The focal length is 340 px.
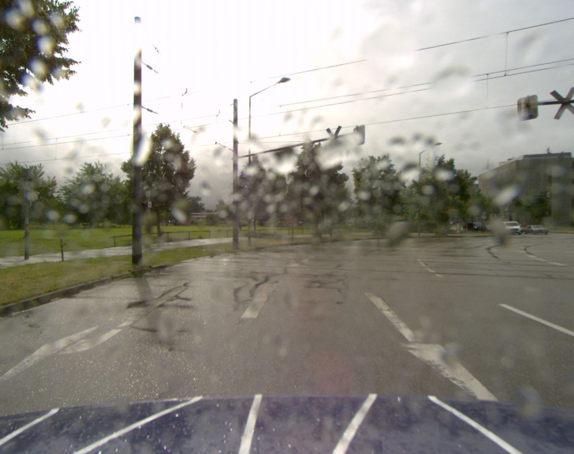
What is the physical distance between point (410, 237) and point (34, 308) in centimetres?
3604

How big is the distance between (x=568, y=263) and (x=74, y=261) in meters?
19.0

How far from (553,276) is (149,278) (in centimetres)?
1203

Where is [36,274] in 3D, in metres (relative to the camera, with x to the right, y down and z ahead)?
(-7.65, 1.45, 9.74)

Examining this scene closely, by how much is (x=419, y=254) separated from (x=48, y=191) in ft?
160

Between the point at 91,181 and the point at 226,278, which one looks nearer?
the point at 226,278

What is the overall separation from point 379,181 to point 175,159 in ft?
72.9

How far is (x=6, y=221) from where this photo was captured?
4139 centimetres

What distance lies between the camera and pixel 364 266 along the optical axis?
12735mm

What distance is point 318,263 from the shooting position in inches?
532

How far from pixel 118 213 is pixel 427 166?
42737mm

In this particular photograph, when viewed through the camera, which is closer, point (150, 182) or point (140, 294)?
point (140, 294)

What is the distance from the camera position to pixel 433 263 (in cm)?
1352

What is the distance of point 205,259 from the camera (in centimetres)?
1505

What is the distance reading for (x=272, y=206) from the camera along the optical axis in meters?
36.4

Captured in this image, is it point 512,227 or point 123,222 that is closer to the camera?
point 123,222

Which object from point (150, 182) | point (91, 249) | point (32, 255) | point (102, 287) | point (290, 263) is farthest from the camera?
point (150, 182)

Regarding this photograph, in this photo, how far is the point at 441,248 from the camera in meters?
21.4

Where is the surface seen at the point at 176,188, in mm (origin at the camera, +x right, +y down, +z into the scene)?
(-9302, -3213, 27699)

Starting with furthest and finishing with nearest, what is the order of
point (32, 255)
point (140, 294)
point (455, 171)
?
point (455, 171) > point (32, 255) > point (140, 294)

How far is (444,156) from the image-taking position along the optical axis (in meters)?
42.2

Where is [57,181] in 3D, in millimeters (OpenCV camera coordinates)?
(-34324, -6789, 47815)

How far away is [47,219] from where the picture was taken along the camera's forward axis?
46979 millimetres
